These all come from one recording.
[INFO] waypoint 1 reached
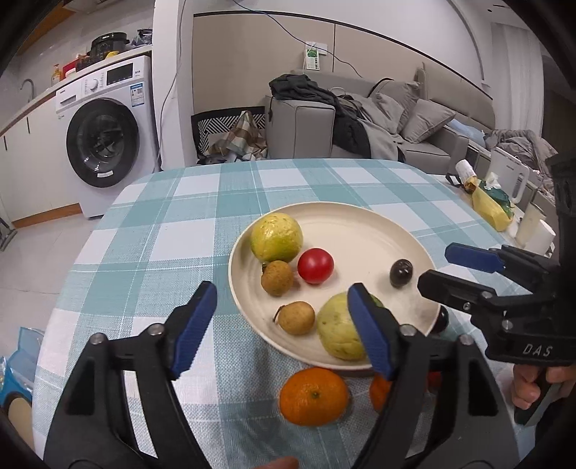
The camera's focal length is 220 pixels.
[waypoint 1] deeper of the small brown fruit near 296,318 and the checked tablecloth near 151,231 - the checked tablecloth
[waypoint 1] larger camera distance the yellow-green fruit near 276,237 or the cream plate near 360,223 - the cream plate
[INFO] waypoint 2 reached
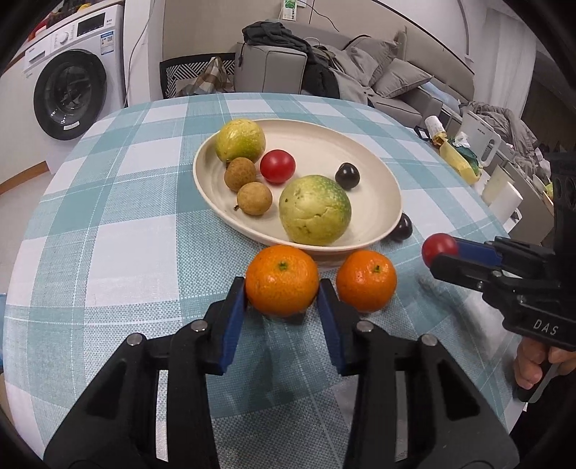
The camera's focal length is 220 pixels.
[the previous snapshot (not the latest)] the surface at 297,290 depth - 189 millimeters
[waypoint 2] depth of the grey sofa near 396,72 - 1077 millimeters
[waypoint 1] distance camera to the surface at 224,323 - 163 millimeters
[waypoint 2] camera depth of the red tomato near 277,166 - 188 millimeters
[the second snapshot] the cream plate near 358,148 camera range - 245 millimeters
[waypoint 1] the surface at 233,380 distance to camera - 124 millimeters
